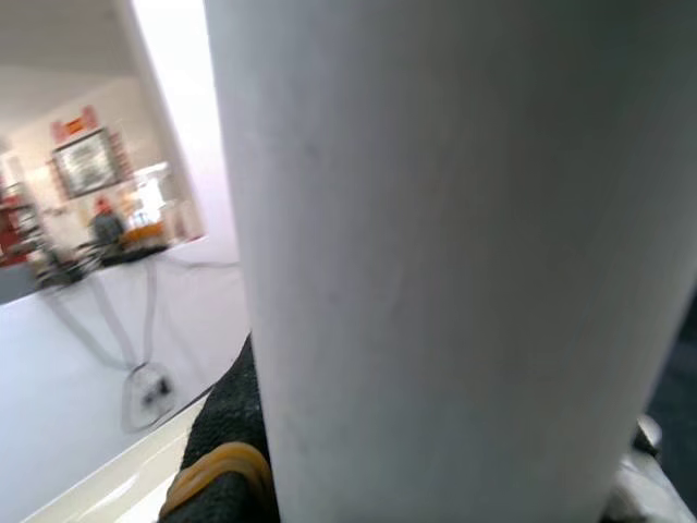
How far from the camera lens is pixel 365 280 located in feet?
0.162

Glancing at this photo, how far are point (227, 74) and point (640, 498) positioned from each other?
0.256 feet

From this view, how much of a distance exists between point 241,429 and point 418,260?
0.043 m

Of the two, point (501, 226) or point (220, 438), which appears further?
point (220, 438)

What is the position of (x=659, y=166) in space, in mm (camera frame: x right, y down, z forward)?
(31, -9, 44)

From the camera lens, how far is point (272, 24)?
0.045 meters

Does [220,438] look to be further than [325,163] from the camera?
Yes

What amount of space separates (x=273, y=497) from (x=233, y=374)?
0.068 ft

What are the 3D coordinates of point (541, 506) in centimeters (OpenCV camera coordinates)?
(2.6, 3.4, 6.0)

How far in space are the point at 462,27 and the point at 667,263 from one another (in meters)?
0.034

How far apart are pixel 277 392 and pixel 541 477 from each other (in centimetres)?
3.7

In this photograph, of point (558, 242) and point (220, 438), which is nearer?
point (558, 242)

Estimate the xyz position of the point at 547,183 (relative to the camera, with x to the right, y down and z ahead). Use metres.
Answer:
(0.019, -0.007, 0.043)

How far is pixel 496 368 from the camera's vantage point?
5.1 cm

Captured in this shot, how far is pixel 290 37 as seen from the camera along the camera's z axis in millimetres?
44

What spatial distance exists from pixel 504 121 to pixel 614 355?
3.1 centimetres

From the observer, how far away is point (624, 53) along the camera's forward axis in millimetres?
41

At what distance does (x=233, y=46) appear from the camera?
49 mm

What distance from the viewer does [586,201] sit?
0.144 feet

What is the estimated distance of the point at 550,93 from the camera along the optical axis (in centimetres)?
4.1

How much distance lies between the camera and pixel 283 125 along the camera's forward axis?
1.90 inches
